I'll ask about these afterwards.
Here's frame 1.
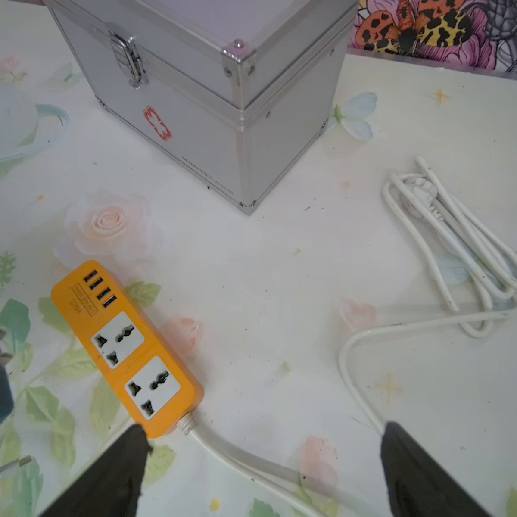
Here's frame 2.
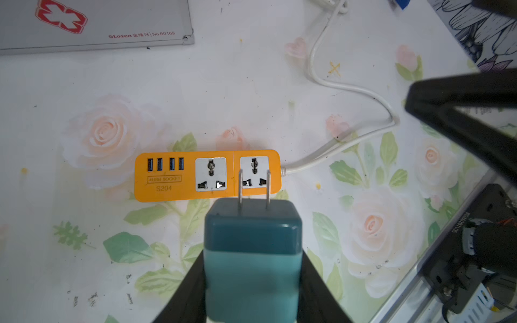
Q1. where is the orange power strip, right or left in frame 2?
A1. Left.

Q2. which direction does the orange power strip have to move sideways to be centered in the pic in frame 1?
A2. Right.

